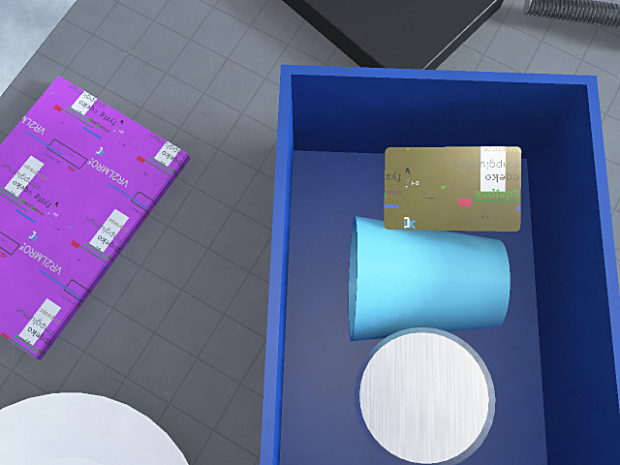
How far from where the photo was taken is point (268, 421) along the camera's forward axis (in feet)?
1.168

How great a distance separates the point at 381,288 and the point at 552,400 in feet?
0.501

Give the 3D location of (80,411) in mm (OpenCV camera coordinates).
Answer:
(-158, 123, 457)

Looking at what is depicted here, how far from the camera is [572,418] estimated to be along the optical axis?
42.3 cm

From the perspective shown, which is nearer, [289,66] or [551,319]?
[289,66]

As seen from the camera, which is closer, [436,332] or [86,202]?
[436,332]

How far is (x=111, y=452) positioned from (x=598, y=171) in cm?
36.7

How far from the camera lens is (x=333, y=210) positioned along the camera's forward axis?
0.515m

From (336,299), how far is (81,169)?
22.2 centimetres

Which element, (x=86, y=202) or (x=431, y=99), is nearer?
(x=431, y=99)

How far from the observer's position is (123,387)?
47.7cm

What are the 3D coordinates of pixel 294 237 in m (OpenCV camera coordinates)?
(-0.012, 0.004, 0.508)

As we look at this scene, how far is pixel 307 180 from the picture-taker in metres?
0.522

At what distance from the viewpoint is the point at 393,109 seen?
459 mm

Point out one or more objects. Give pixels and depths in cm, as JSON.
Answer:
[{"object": "can", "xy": [424, 397], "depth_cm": 40.0}, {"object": "cup", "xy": [423, 281], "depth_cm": 41.9}]

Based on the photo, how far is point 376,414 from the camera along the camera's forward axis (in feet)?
1.324

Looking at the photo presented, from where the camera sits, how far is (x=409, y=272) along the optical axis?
0.418 m

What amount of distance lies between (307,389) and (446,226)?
0.155m
